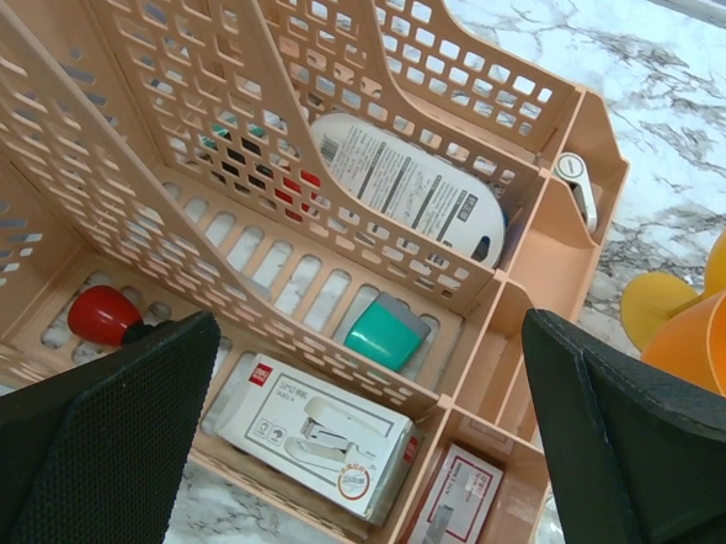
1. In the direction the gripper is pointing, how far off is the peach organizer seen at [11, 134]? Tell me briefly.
Something like 0.101 meters.
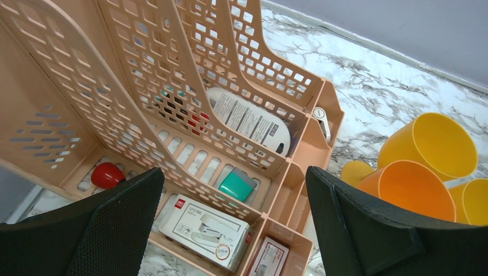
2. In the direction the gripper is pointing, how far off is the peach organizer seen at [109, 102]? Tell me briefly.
Something like 0.083 meters.
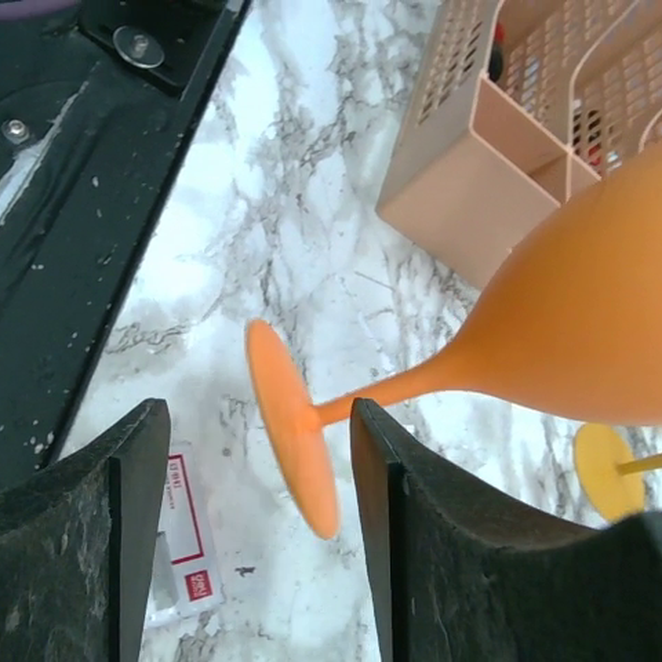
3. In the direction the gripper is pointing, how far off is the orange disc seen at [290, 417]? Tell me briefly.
Something like 0.011 meters.
